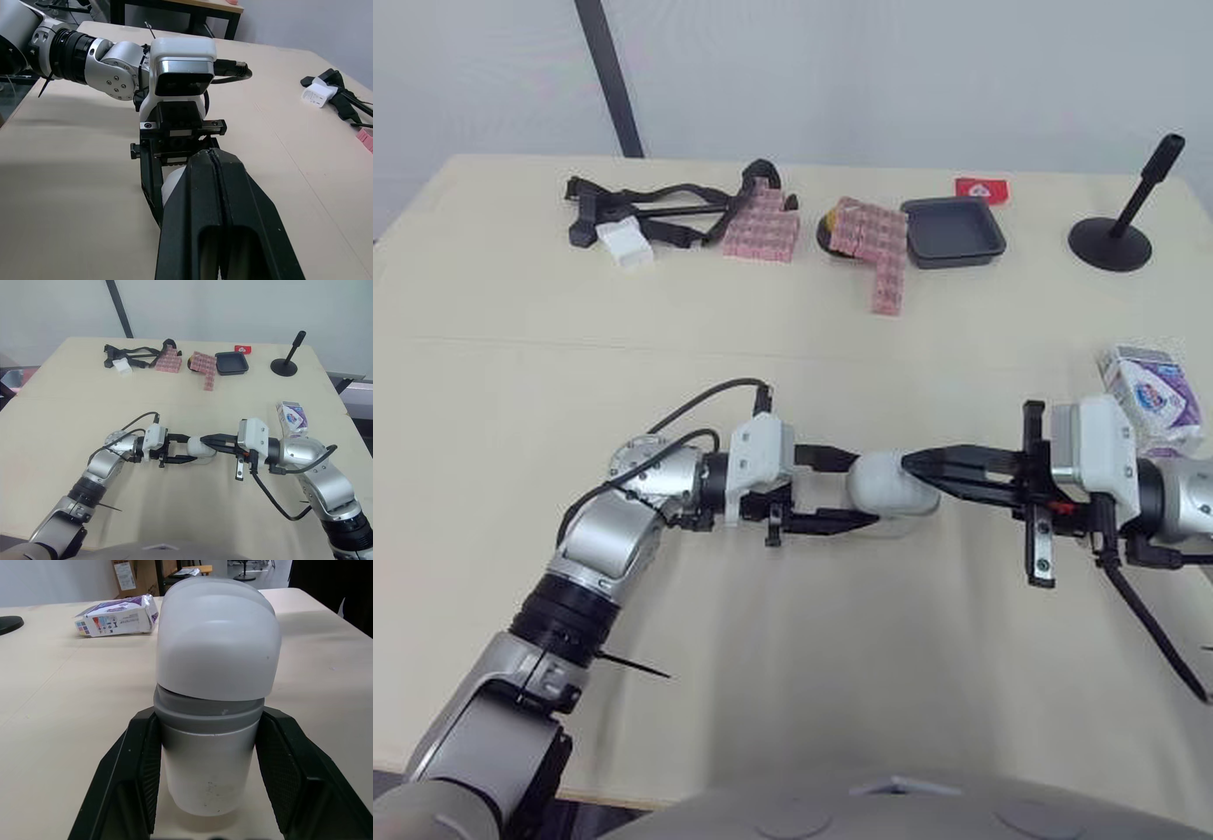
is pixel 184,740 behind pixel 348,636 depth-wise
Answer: nope
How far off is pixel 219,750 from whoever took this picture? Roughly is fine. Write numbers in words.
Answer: eight centimetres
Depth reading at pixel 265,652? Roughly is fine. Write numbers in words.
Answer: seven centimetres
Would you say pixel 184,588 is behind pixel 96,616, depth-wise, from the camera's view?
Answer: nope
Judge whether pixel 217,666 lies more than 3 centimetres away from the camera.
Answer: yep
